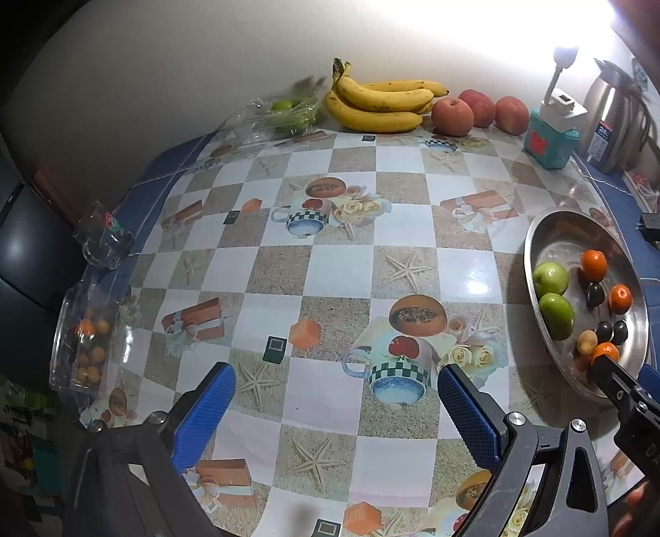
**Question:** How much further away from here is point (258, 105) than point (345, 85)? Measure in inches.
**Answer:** 4.2 inches

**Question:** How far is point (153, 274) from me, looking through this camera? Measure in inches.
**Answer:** 12.1 inches

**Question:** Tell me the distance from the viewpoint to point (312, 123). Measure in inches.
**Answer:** 15.1 inches

